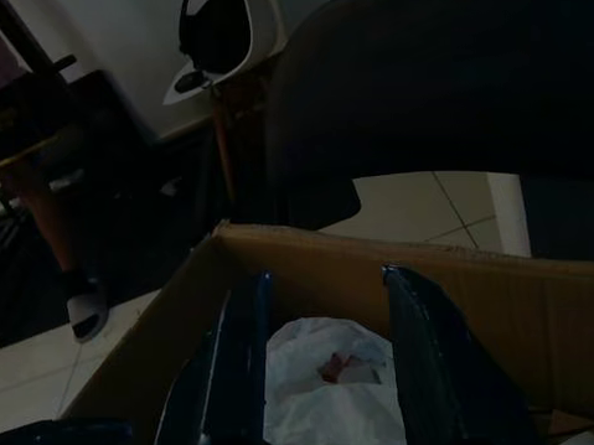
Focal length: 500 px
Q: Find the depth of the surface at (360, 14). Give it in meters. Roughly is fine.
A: 0.42 m
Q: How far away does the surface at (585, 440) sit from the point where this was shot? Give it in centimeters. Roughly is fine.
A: 35 cm
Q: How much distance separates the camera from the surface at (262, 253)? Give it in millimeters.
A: 464 mm
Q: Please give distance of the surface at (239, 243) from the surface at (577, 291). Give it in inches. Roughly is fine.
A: 11 in
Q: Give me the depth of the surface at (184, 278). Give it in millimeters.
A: 456 mm
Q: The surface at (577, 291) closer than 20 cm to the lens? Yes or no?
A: No
